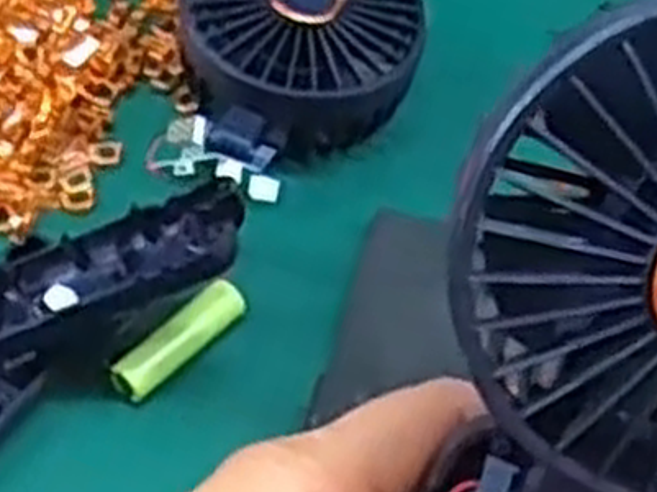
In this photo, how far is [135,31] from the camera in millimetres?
509

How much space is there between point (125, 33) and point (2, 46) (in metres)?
0.050

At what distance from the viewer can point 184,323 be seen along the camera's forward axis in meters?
0.426

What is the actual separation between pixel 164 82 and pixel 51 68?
0.042 m

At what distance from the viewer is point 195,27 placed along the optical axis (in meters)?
0.458

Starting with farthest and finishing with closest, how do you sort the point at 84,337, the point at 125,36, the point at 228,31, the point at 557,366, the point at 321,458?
the point at 125,36, the point at 228,31, the point at 84,337, the point at 321,458, the point at 557,366

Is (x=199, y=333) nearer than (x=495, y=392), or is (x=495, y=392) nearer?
(x=495, y=392)

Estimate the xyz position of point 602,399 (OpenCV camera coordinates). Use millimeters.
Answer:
(45, 26, 220)

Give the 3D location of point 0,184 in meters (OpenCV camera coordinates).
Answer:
(-0.116, -0.022, 0.460)

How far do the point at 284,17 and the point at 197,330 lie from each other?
4.65 inches

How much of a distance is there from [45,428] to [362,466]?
19.1 cm

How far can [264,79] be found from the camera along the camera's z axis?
1.497 feet

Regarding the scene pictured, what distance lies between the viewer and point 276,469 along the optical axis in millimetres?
243

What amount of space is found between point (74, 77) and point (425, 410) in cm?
27.3

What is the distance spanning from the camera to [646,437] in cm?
22.2

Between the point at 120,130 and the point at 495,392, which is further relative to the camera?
the point at 120,130

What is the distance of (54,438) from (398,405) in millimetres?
190

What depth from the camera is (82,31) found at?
1.641 feet

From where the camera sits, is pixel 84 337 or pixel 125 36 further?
pixel 125 36

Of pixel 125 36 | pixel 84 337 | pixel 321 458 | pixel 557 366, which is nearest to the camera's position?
pixel 557 366

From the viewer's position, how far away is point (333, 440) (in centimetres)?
25.2

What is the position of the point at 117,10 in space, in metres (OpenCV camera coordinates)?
(-0.083, -0.092, 0.516)

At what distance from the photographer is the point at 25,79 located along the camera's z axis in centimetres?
48.2
